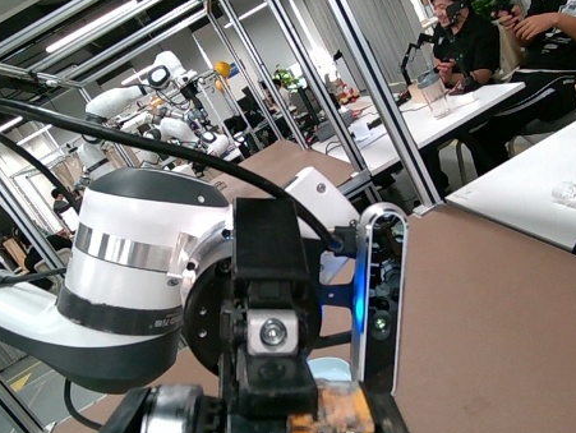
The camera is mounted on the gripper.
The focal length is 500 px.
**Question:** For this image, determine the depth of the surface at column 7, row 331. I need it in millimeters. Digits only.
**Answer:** 326

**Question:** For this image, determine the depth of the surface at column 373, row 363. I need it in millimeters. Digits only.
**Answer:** 227

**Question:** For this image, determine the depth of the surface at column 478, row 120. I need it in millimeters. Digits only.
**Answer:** 1967

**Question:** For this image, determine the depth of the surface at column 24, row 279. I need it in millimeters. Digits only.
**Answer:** 359

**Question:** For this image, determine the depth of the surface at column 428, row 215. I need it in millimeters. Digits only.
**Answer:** 1235

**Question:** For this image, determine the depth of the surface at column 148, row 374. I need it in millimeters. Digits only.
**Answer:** 322

